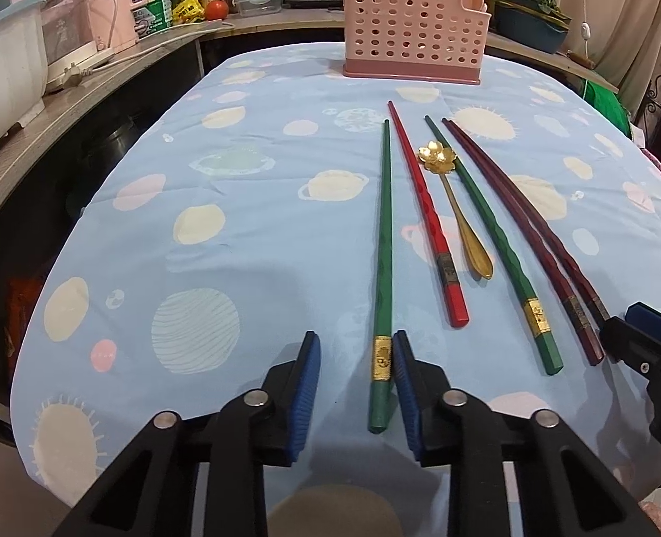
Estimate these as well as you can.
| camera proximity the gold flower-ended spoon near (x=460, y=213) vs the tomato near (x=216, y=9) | The gold flower-ended spoon. |
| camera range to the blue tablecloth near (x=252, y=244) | 166 mm. |
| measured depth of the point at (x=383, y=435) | 105 mm. |
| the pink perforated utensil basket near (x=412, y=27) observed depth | 273 mm. |
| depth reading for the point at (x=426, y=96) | 285 mm. |
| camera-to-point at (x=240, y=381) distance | 121 mm. |
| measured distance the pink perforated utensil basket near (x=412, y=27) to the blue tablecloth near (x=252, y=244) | 319 mm. |
